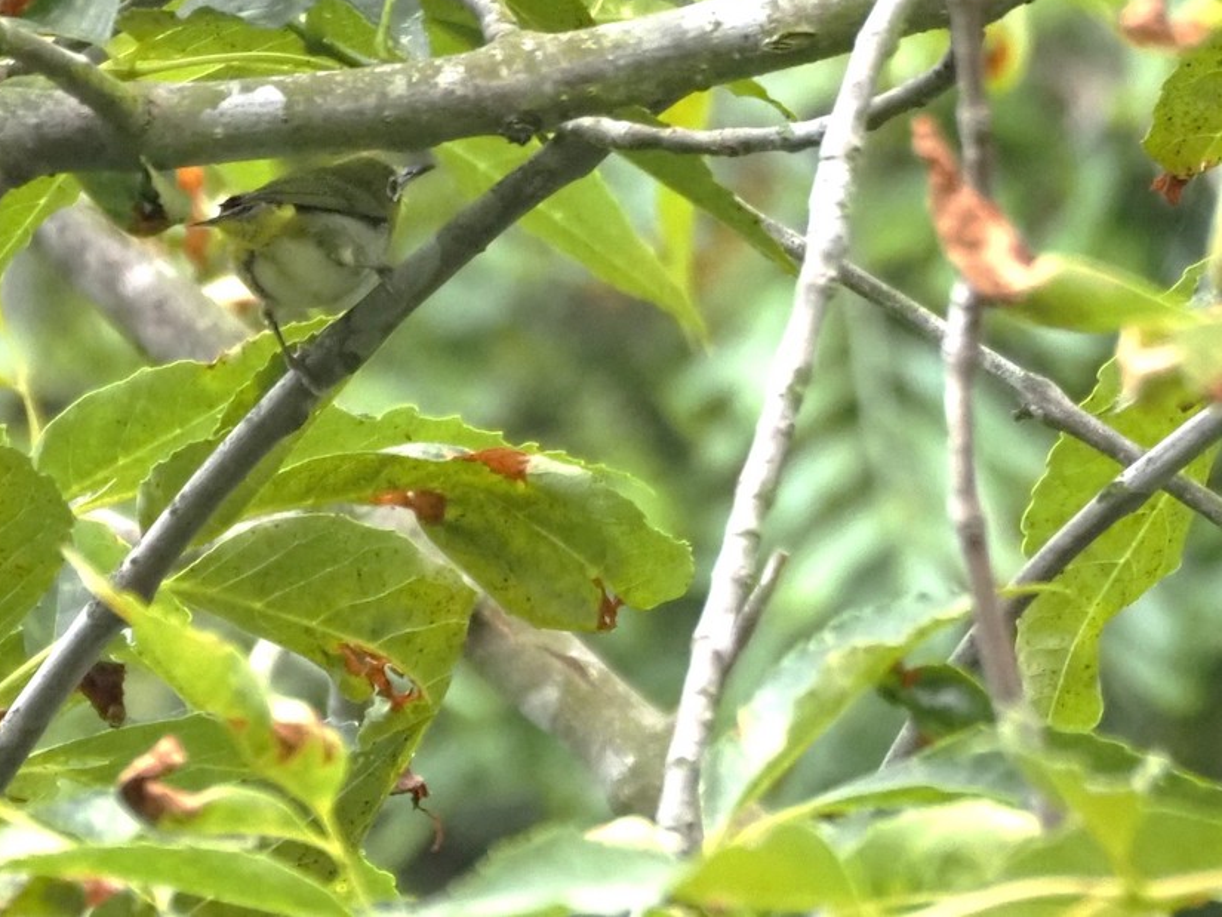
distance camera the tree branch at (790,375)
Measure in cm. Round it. Approx. 111 cm
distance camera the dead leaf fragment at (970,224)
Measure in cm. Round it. Approx. 103 cm
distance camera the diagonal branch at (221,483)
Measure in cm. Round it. Approx. 148 cm
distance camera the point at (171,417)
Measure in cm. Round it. Approx. 174 cm
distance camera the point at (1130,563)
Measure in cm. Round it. Approx. 169 cm
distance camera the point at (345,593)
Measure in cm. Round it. Approx. 160 cm
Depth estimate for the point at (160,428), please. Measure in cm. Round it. Approx. 174 cm
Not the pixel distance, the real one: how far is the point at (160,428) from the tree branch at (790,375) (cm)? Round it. Approx. 68 cm
